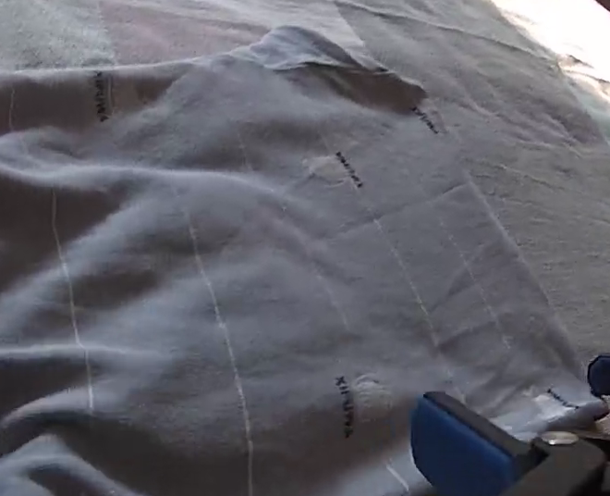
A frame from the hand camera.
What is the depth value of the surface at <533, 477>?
About 3.4 inches
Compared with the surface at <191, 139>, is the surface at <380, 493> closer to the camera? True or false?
True
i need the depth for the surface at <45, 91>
About 8.7 inches
